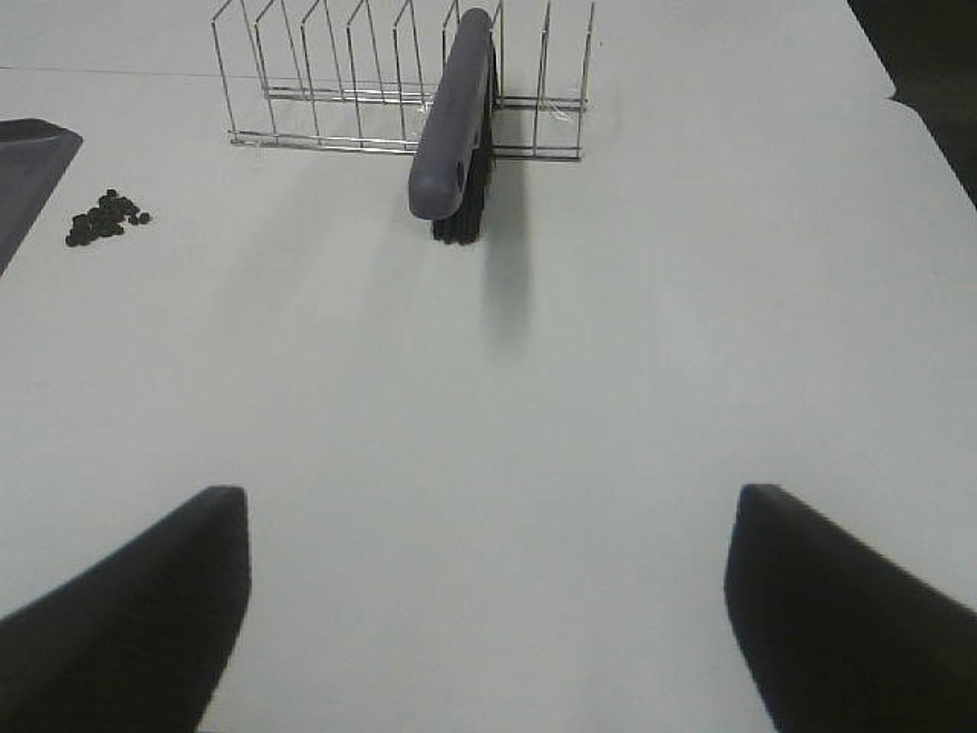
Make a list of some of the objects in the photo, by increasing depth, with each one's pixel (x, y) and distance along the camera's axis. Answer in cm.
1. dark gray brush: [451, 167]; 39.7 cm
2. dark gray dustpan: [34, 153]; 64.4 cm
3. white wire rack: [336, 74]; 73.9 cm

